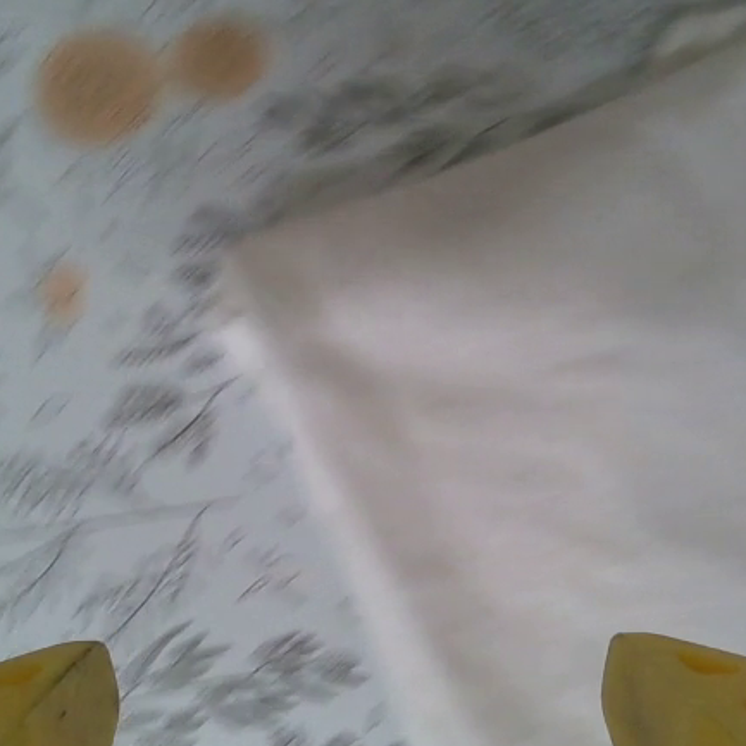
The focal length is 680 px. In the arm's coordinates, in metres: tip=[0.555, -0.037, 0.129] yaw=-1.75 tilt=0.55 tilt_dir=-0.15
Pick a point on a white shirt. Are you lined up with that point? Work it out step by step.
White shirt: at (624, 379)
Where the gripper would land: (365, 572)
Error right in the picture: about 0.080 m
Error up in the picture: about 0.056 m
Picture right, in the arm's axes = (cos(yaw), sin(yaw)) = (cos(-1.75), sin(-1.75)) = (-0.178, -0.984)
Picture up, in the arm's axes = (-sin(yaw), cos(yaw)) = (0.984, -0.178)
Move = error right * picture right + error up * picture up = 0.080 * (-0.178, -0.984) + 0.056 * (0.984, -0.178) = (0.041, -0.089) m
Goal = tip + move = (0.555, -0.037) + (0.041, -0.089) = (0.596, -0.126) m
Length of the move = sqrt(0.041^2 + (-0.089)^2) = 0.098 m
Lined up (within 0.02 m)? 0.098 >= 0.02, so no
